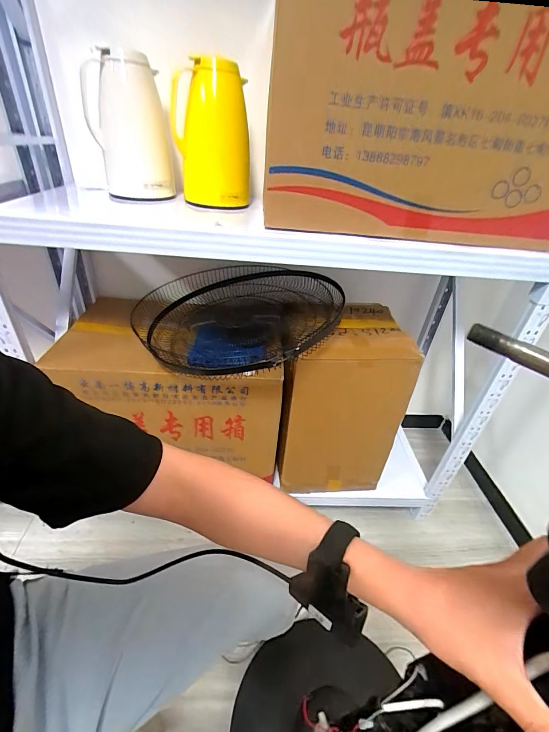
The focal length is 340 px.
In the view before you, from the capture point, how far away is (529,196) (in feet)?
1.992

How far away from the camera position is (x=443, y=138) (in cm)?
55.1

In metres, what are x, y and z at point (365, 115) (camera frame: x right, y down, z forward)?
(0.153, -0.422, 0.565)

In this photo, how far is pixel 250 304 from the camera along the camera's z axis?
1.023 metres

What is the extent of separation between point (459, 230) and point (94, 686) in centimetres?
88.3

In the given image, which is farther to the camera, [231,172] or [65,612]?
[231,172]

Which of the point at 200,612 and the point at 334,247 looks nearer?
the point at 200,612

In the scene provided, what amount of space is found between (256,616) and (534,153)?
85.6 cm

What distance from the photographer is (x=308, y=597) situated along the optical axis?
308 millimetres

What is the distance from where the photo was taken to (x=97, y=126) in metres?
0.733

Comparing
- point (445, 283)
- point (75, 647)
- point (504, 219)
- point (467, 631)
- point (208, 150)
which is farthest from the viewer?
point (445, 283)

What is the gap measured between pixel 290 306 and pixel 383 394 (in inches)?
14.09

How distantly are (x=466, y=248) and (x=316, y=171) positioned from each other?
1.098 ft

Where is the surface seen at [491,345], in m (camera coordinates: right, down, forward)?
(0.078, -0.007, 0.121)

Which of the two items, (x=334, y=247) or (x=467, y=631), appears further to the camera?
(x=334, y=247)

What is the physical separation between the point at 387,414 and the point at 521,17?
2.509ft

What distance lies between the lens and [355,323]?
3.044 feet

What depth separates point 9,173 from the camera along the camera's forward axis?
34.18 inches

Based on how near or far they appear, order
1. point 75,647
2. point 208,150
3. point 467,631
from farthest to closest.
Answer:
point 208,150 → point 75,647 → point 467,631

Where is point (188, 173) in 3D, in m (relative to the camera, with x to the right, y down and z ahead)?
(-0.266, -0.595, 1.040)

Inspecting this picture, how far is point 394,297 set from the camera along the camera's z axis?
1.129 m

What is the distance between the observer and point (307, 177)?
57.9cm

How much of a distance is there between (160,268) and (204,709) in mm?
1171
